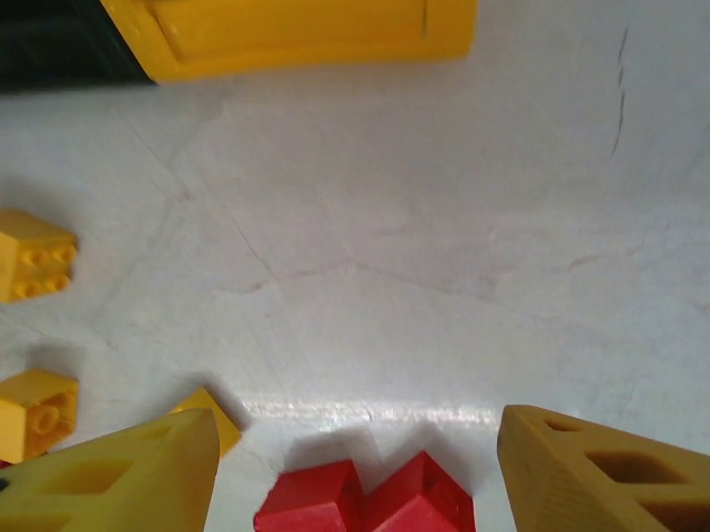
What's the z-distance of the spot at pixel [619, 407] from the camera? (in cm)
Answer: 17.8 centimeters.
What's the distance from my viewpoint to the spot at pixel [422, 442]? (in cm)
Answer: 19.8 centimeters.
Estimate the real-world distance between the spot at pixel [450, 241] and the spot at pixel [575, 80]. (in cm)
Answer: 7.7 centimeters.
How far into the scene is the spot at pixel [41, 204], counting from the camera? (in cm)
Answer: 22.1 centimeters.
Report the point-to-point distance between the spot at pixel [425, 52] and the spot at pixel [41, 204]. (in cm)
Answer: 20.2 centimeters.
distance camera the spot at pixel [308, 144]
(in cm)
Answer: 18.9 centimeters.
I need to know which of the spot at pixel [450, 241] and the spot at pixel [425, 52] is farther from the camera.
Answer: The spot at pixel [450, 241].
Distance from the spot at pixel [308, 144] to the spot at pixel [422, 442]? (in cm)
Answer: 14.3 centimeters.
